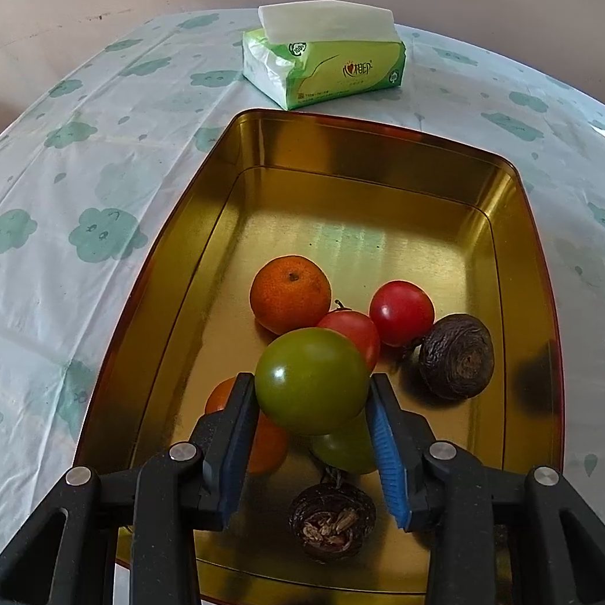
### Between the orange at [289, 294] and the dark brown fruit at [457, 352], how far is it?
7.8 centimeters or so.

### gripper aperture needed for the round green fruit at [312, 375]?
roughly 3.4 centimeters

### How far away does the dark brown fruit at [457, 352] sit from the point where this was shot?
14.6 centimeters.

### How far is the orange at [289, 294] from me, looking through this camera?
Depth: 15.5 centimeters.

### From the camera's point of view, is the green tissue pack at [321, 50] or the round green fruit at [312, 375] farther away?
The green tissue pack, I'd say.

